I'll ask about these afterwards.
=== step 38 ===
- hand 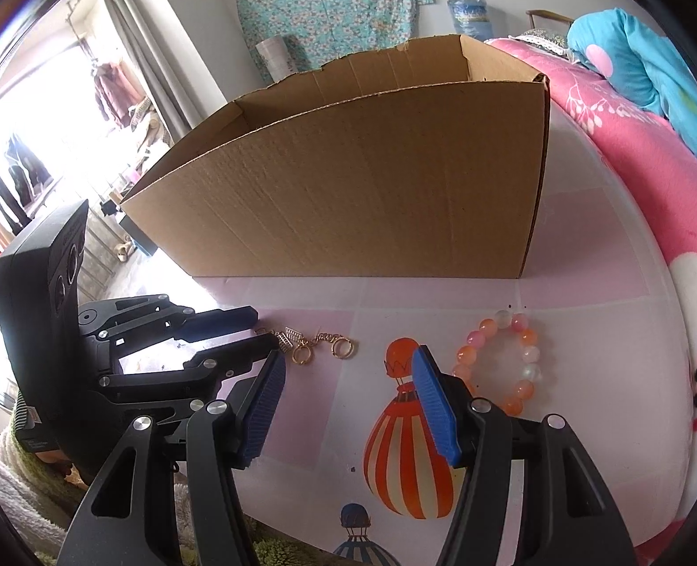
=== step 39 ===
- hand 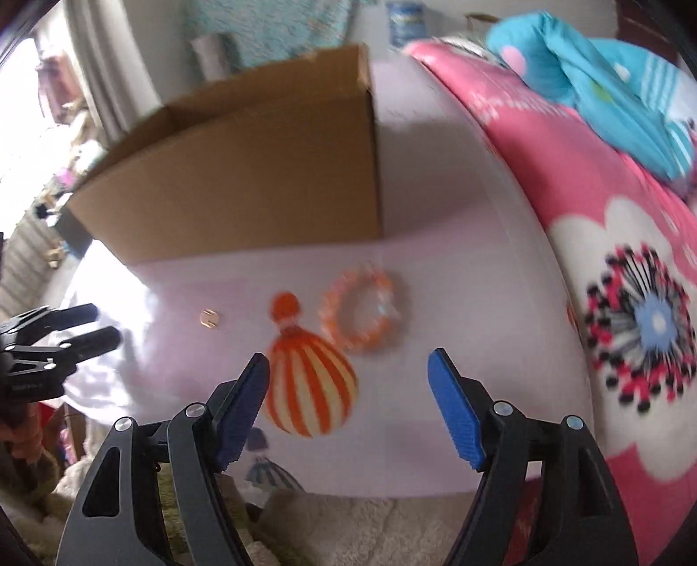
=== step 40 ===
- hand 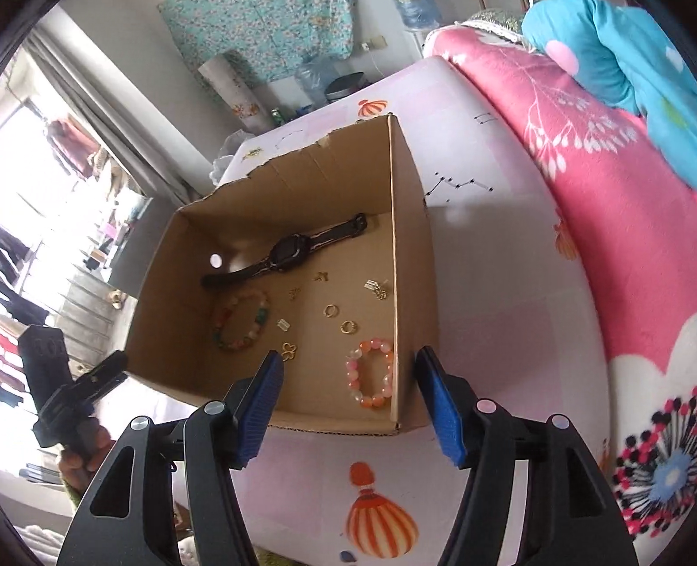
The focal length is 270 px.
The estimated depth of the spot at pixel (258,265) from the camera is 0.318 m.
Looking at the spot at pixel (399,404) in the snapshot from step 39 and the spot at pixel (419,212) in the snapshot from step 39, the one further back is the spot at pixel (419,212) in the snapshot from step 39.
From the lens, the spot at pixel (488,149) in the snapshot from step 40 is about 0.249 m away.
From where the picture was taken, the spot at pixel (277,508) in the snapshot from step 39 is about 0.106 m away.
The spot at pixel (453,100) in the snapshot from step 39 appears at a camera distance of 0.321 m.
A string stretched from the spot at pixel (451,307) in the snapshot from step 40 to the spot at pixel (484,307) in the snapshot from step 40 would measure 0.027 m.
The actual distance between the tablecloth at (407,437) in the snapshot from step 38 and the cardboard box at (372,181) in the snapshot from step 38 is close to 0.115 m.
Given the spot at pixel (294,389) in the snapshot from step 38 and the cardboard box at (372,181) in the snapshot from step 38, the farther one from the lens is the spot at pixel (294,389) in the snapshot from step 38.
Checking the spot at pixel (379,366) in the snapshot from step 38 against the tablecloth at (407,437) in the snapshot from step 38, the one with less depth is the tablecloth at (407,437) in the snapshot from step 38.
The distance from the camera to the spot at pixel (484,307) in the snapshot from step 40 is 0.196 m.
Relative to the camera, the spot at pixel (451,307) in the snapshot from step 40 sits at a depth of 0.210 m.
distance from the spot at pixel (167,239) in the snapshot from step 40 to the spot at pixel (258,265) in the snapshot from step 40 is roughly 0.125 m
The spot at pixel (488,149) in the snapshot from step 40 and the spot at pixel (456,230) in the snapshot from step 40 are 0.115 m apart.
